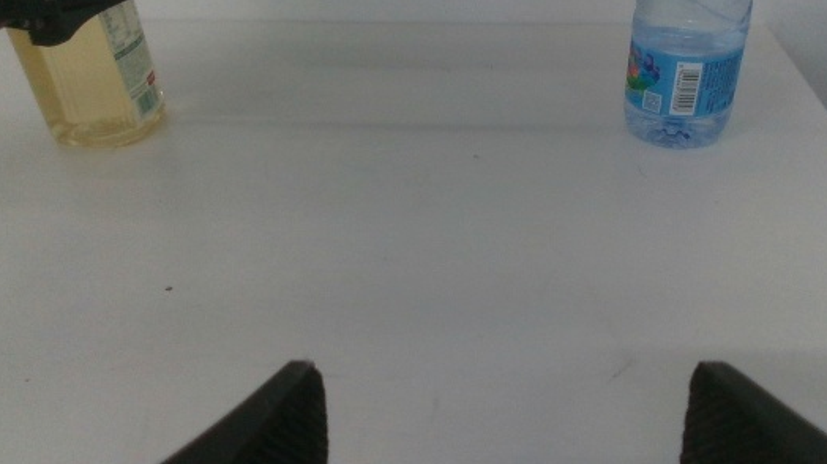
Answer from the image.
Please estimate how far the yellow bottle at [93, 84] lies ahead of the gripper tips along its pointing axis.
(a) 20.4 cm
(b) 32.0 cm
b
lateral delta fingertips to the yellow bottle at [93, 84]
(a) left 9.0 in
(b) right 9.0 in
a
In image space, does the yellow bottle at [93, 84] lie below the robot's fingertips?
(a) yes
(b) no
b
